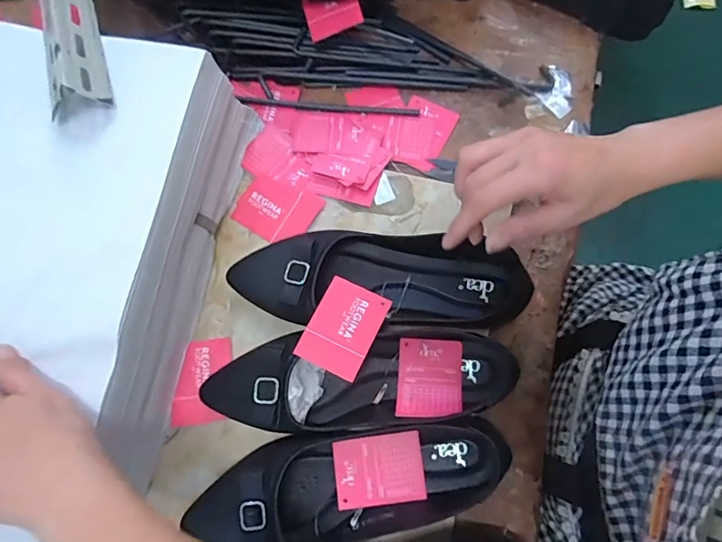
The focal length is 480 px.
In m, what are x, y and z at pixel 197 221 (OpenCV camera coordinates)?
(-0.146, -0.044, 0.436)

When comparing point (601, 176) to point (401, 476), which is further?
point (401, 476)

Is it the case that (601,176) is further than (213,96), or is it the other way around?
(213,96)

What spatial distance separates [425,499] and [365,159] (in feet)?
1.040

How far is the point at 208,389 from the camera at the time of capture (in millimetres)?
421

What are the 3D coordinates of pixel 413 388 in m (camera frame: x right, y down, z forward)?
(0.046, 0.102, 0.409)

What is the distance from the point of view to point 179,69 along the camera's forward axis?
0.405m

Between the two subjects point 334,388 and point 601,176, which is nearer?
point 601,176

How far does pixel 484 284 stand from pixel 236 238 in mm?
242

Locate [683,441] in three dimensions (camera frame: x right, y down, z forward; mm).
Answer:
(172, 91, 245)

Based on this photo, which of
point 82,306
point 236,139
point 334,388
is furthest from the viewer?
point 236,139

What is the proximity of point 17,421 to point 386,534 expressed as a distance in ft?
0.894

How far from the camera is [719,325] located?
24.4 cm

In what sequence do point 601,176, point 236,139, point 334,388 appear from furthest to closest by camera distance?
point 236,139 → point 334,388 → point 601,176

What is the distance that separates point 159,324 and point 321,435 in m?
0.158

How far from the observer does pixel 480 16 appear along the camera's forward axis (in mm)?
544

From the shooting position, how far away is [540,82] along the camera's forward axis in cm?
50.1

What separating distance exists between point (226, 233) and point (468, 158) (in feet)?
0.837

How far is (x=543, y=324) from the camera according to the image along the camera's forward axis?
442 millimetres

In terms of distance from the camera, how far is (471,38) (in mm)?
526

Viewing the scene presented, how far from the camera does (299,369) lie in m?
0.411

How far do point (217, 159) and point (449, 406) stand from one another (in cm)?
30.3

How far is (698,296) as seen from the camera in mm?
266
